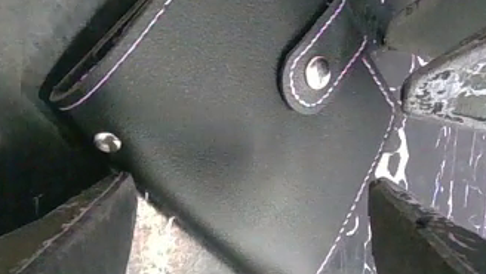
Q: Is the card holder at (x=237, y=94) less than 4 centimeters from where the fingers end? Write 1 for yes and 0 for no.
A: 1
